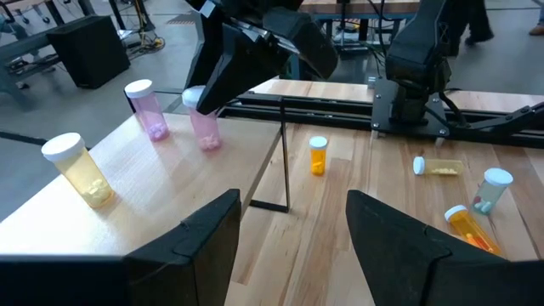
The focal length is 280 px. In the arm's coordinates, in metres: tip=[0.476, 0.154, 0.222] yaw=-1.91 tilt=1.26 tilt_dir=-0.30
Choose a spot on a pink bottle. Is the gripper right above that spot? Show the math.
Pink bottle: at (138, 89)
Where the gripper would land: below the picture
Offset right in the picture ≈ -0.146 m
Offset up in the picture ≈ 0.176 m
Picture right, in the arm's axes = (cos(yaw), sin(yaw)) = (cos(-1.91), sin(-1.91)) = (-0.333, -0.943)
Picture up, in the arm's axes = (-sin(yaw), cos(yaw)) = (0.943, -0.333)
Move = offset right × picture right + offset up × picture up = -0.146 × (-0.333, -0.943) + 0.176 × (0.943, -0.333) = (0.215, 0.079) m
New position = tip + move = (0.476, 0.154) + (0.215, 0.079) = (0.691, 0.233) m
Distance to move = √(0.215² + 0.079²) = 0.229 m
Lined up (within 0.02 m)? 0.229 ≥ 0.02, so no
